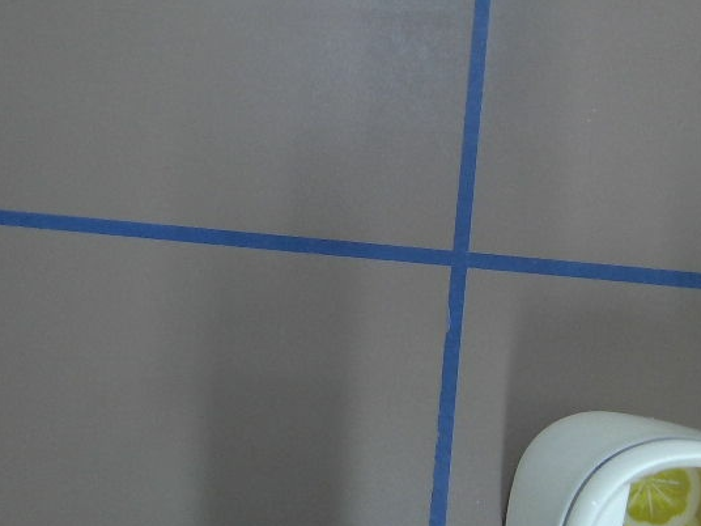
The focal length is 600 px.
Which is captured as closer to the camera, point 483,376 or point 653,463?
point 653,463

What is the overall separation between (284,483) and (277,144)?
0.216 meters

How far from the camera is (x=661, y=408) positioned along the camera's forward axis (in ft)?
1.202

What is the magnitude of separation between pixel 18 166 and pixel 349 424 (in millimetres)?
277

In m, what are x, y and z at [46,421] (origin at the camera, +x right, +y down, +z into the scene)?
(-0.194, 0.102, 0.393)

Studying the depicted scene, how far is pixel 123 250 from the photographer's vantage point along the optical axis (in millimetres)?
400

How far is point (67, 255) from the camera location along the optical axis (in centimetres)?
40.2

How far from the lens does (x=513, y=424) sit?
1.220ft

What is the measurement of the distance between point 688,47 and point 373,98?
208 mm

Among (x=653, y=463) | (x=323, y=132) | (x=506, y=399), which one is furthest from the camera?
(x=323, y=132)

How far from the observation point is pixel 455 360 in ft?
1.240

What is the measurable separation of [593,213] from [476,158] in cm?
8.2

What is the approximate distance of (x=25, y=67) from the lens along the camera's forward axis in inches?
16.40

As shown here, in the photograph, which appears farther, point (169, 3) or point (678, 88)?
point (169, 3)

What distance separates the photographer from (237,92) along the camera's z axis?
404 millimetres

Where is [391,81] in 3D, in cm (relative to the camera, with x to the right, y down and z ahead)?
(2.7, -11.9, 39.8)

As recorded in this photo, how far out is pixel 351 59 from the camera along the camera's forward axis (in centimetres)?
40.1
